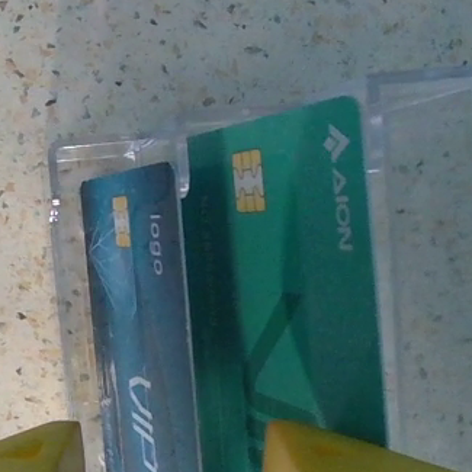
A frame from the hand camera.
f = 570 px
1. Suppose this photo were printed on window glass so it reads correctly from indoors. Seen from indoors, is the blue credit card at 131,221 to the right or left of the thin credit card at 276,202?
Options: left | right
left
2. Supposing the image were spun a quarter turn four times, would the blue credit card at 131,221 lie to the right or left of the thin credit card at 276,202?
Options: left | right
left
